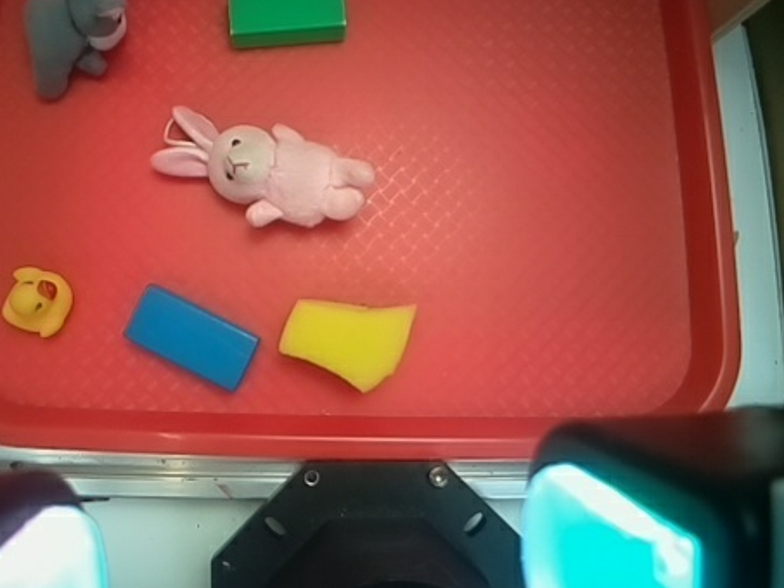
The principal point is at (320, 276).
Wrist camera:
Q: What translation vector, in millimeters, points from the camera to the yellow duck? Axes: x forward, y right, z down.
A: (278, -139, 12)
